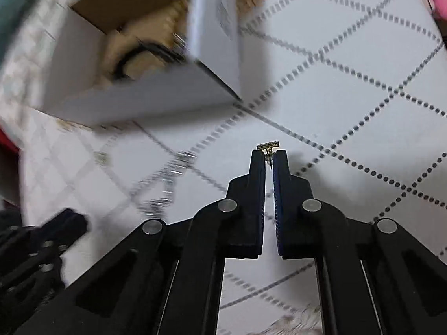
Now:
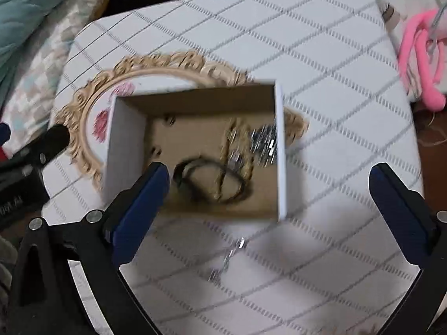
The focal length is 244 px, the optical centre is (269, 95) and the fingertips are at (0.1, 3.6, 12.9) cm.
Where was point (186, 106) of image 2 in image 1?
[130, 1]
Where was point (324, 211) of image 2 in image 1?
[302, 96]
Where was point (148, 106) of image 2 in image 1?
[97, 14]
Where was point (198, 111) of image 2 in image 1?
[147, 9]
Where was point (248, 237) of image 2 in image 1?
[196, 147]
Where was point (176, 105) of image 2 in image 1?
[123, 6]
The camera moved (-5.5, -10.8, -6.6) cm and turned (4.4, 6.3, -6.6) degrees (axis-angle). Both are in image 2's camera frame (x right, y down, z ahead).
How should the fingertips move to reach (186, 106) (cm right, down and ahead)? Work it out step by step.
Match in image 1: (130, 1)
Lens distortion: too large to triangulate
Depth: about 25.8 cm
Right of the camera: about -9.1 cm
Down from the camera: about 1.2 cm
Offset = (right, down, depth) - fingertips = (-9.1, 1.2, 25.8) - (0.1, 3.6, 12.9) = (-9.2, -2.4, 12.9) cm
Would closing now pinch that exact spot? no
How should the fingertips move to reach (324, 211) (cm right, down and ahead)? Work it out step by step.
Match in image 1: (302, 96)
Lens distortion: too large to triangulate
Depth: about 23.3 cm
Right of the camera: about 5.9 cm
Down from the camera: about 12.3 cm
Offset = (right, down, depth) - fingertips = (5.9, 12.3, 23.3) - (0.1, 3.6, 12.9) = (5.8, 8.7, 10.4) cm
Would closing now pinch that exact spot? no
